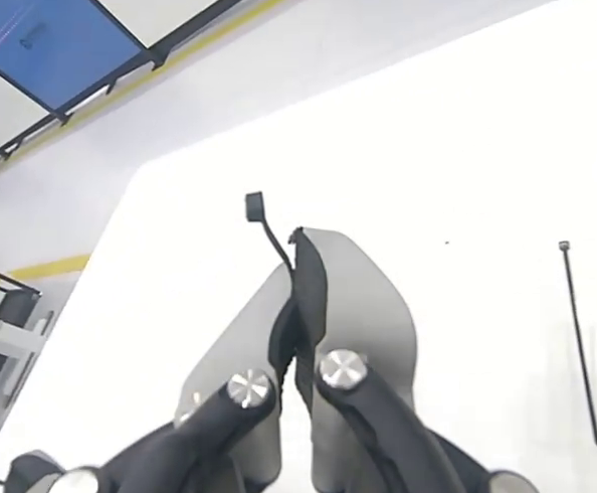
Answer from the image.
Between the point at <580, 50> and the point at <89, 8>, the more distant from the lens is the point at <89, 8>.
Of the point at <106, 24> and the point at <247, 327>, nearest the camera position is the point at <247, 327>.
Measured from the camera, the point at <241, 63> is 2.3 m away.
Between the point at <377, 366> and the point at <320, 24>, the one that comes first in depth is the point at <377, 366>.
